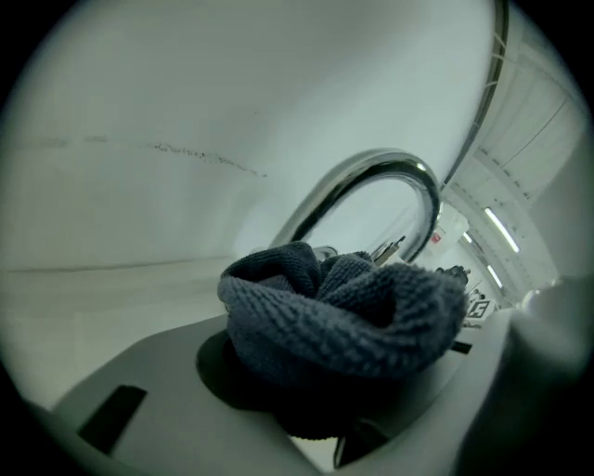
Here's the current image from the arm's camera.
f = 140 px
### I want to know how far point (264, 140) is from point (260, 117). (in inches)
approximately 0.8in

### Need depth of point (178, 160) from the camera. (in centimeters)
approximately 8.0cm

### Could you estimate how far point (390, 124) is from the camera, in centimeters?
approximately 16.8cm

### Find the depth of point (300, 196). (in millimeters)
approximately 189mm

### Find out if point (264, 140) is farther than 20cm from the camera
no

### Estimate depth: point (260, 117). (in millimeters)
approximately 92mm

